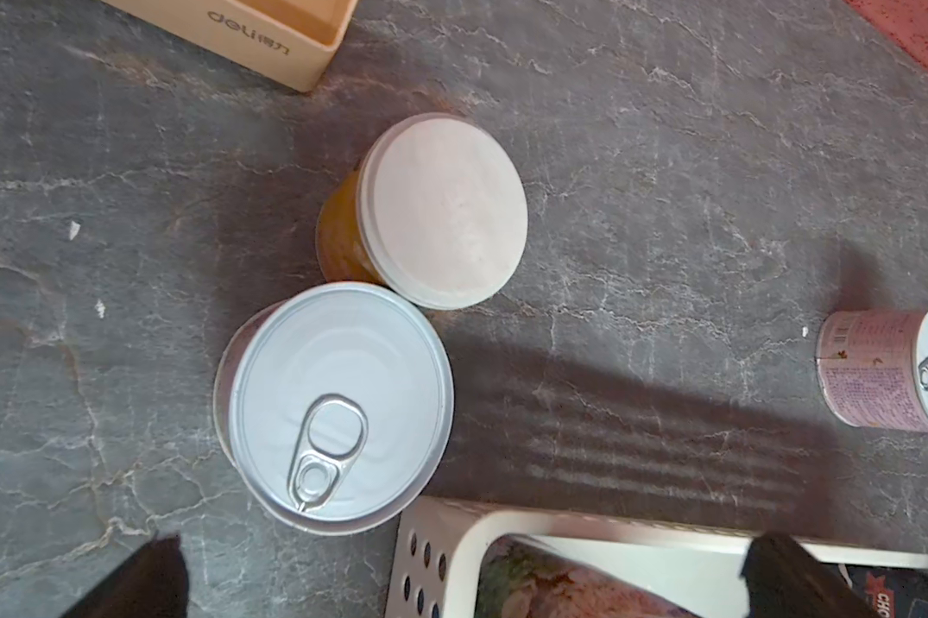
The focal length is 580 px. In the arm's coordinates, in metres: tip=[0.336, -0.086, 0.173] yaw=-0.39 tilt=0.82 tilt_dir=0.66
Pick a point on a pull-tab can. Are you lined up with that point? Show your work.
Pull-tab can: at (336, 384)
Spot straight below the gripper: (312, 472)
Gap right in the picture ≈ 0.006 m
Gap up in the picture ≈ 0.025 m
Picture right, in the arm's axes = (cos(yaw), sin(yaw)) = (cos(-0.39), sin(-0.39)) = (0.925, -0.380)
Picture up, in the arm's axes = (-sin(yaw), cos(yaw)) = (0.380, 0.925)
Move = gap right × picture right + gap up × picture up = 0.006 × (0.925, -0.380) + 0.025 × (0.380, 0.925) = (0.015, 0.021) m
Goal = tip + move = (0.336, -0.086) + (0.015, 0.021) = (0.351, -0.065) m
Distance to move = √(0.015² + 0.021²) = 0.026 m
Lined up (within 0.02 m)? 0.026 ≥ 0.02, so no
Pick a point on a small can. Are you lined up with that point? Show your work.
Small can: at (899, 374)
Spot straight below the gripper: (312, 472)
Gap right in the picture ≈ 0.358 m
Gap up in the picture ≈ 0.026 m
Picture right, in the arm's axes = (cos(yaw), sin(yaw)) = (cos(-0.39), sin(-0.39)) = (0.925, -0.380)
Picture up, in the arm's axes = (-sin(yaw), cos(yaw)) = (0.380, 0.925)
Move = gap right × picture right + gap up × picture up = 0.358 × (0.925, -0.380) + 0.026 × (0.380, 0.925) = (0.341, -0.112) m
Goal = tip + move = (0.336, -0.086) + (0.341, -0.112) = (0.677, -0.198) m
Distance to move = √(0.341² + (-0.112)²) = 0.359 m
Lined up (within 0.02 m)? 0.359 ≥ 0.02, so no
